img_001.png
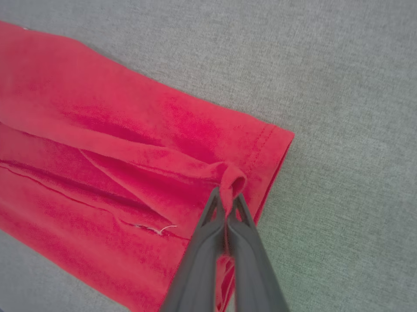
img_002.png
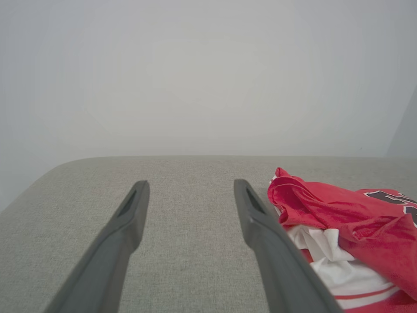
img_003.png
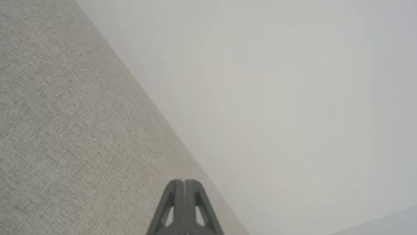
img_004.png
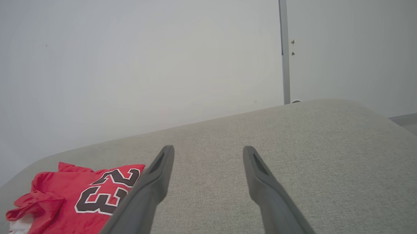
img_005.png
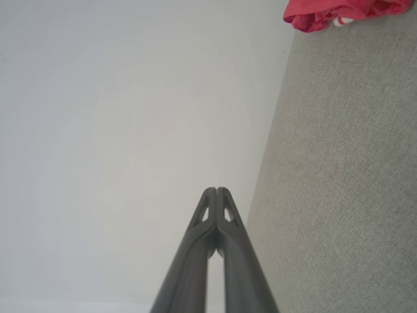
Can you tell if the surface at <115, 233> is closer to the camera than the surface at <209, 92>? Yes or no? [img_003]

Yes.

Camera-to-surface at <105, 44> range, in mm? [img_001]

The z-distance from the camera to the surface at <105, 44> is 177 mm.

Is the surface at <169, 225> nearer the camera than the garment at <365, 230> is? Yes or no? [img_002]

No.

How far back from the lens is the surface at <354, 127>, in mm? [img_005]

The z-distance from the camera to the surface at <354, 127> is 171 mm.

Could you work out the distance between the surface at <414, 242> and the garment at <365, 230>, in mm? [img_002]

As the crow flies, the surface at <414, 242> to the garment at <365, 230> is 52 mm.

